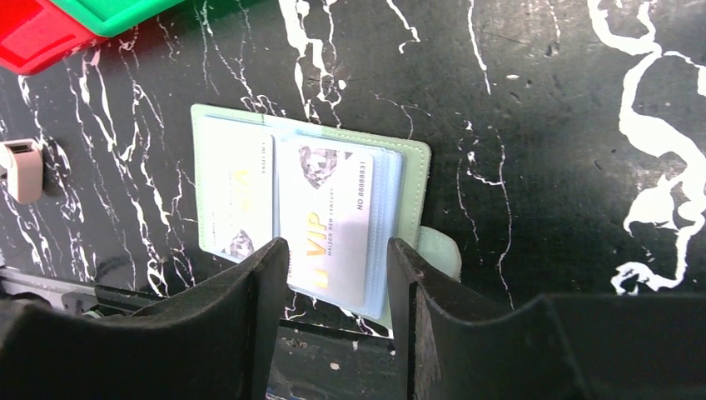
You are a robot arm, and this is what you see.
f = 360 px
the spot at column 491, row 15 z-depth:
5.6 in.
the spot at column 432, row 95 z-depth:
6.4 in.
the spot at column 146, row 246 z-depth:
12.3 in.
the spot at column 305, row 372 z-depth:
10.3 in.
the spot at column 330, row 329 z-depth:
9.3 in.
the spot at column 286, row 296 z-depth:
9.6 in.
